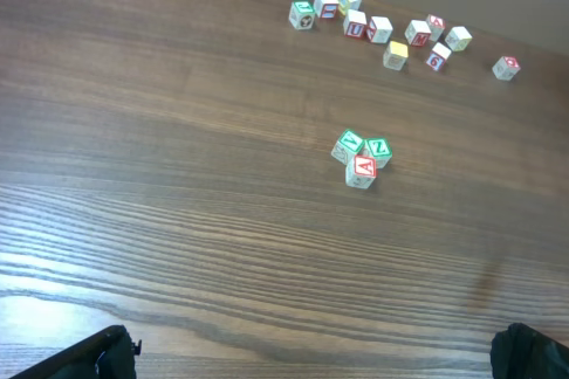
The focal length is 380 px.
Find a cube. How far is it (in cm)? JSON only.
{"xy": [349, 145], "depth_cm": 49.2}
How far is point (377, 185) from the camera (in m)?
0.512
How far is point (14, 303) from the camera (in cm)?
34.1
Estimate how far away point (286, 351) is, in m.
0.385
